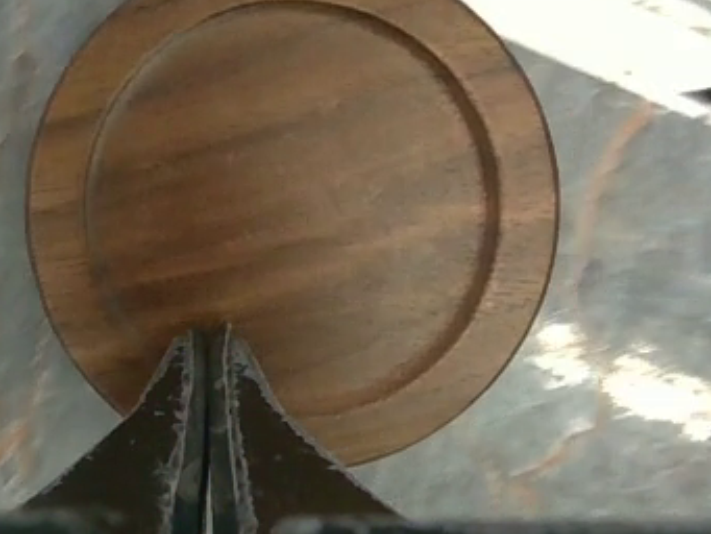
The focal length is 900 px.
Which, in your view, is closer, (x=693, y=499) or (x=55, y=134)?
(x=55, y=134)

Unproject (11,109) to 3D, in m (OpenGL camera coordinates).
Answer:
(-0.058, 0.027, -0.145)

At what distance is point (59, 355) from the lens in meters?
0.15

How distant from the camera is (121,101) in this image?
14.1cm

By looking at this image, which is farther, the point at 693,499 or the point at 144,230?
the point at 693,499

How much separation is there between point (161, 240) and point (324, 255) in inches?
1.04

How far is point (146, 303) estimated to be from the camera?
144mm

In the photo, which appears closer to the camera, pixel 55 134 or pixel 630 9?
pixel 55 134

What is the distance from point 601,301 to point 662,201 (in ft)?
0.06

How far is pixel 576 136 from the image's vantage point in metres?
0.16

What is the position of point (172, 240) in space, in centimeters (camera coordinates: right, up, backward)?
(-3.0, 0.4, -14.4)

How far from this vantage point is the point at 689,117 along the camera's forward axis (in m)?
0.16

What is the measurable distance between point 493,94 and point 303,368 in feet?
0.17

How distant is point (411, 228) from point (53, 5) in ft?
0.23

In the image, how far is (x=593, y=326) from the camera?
16.1 cm

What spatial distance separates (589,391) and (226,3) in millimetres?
89

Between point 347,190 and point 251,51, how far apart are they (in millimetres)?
27

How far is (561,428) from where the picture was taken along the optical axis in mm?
162

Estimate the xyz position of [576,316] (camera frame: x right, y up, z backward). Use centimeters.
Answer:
(3.7, -0.8, -16.0)

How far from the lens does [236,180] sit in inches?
5.67

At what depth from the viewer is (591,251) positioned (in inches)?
6.28
